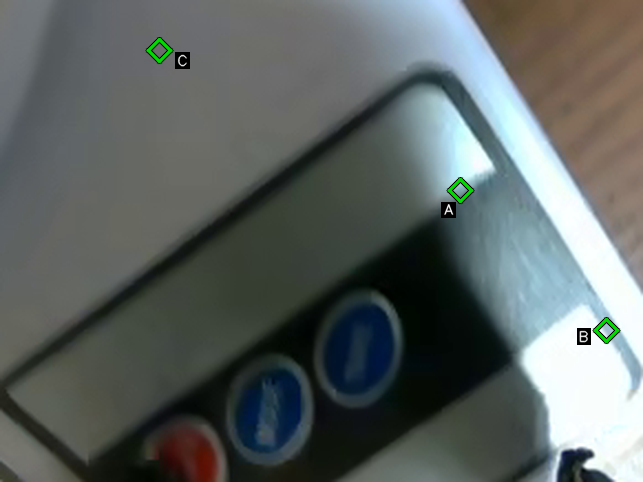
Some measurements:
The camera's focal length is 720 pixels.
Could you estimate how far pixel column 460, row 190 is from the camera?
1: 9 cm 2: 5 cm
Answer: 1: 9 cm
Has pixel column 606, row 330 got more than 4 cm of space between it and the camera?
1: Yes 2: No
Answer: 1: Yes
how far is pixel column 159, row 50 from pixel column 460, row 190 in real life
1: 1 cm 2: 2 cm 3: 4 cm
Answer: 3: 4 cm
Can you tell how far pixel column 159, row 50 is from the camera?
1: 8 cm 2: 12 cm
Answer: 1: 8 cm
